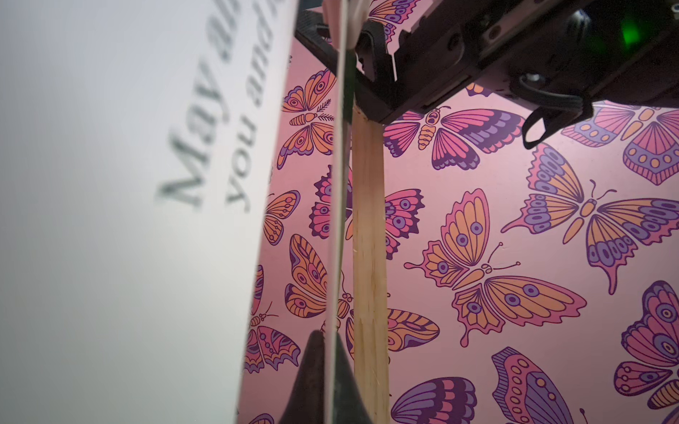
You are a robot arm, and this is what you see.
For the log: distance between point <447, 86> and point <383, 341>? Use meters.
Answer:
0.182 m
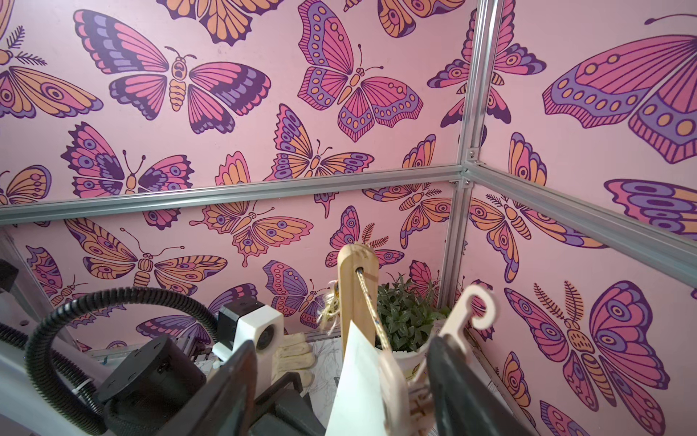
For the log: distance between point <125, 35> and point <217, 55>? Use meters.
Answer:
0.149 m
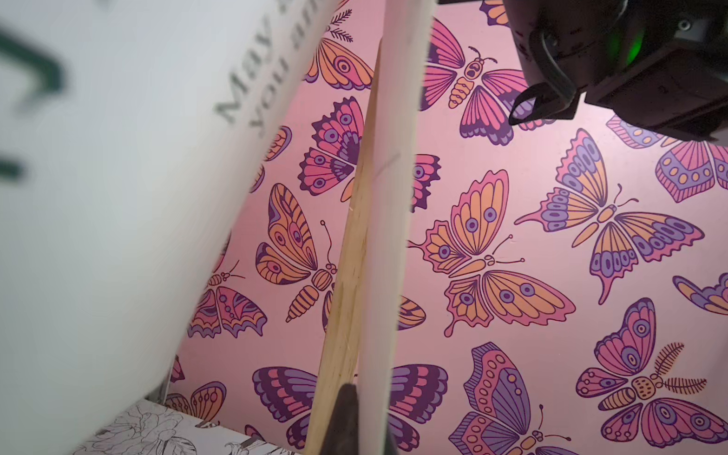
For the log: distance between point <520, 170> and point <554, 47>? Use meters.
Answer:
0.364 m
